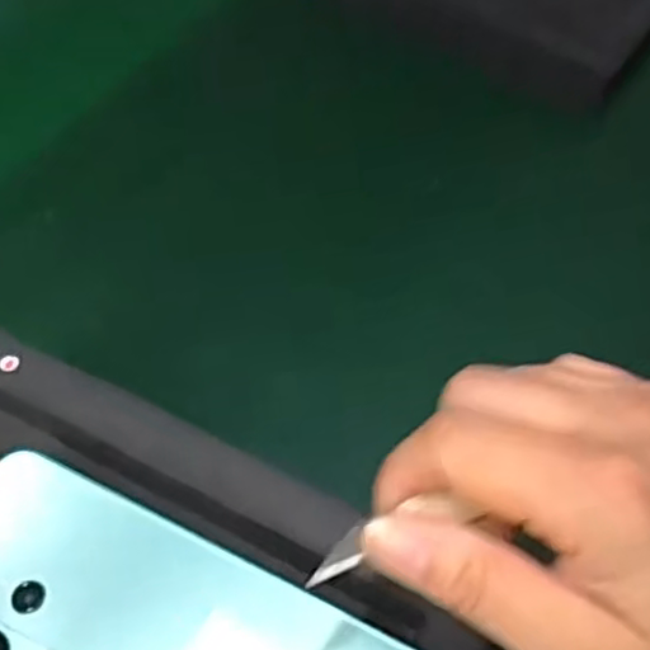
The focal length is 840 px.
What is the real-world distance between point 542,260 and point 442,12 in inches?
7.13

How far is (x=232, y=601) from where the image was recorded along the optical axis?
0.797 ft

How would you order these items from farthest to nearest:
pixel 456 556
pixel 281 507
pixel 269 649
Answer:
pixel 281 507
pixel 269 649
pixel 456 556

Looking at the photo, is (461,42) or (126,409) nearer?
(126,409)

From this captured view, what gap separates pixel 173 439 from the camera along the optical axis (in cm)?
28.5

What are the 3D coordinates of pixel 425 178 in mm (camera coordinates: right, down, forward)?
(67, -96, 549)

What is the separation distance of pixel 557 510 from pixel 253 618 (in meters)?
0.105

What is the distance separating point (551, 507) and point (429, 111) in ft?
1.364

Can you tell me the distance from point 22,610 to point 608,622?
0.538ft

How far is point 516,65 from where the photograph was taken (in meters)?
0.531

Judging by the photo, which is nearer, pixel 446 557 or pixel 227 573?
pixel 446 557

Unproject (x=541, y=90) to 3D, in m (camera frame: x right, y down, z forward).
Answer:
(0.136, -0.146, 0.524)

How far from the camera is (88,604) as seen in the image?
0.242m

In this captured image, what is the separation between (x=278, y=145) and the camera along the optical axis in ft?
1.836

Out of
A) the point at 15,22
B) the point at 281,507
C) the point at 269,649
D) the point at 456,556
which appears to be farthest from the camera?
the point at 15,22

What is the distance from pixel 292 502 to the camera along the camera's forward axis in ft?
0.905

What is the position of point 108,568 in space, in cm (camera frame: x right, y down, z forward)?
(-6.4, 7.3, 24.9)

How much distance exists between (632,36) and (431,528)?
43.4 cm

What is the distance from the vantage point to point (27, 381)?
29.1 cm

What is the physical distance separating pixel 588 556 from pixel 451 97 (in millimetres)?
422

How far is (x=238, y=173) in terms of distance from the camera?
1.812 feet

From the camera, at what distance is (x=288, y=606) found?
0.794ft
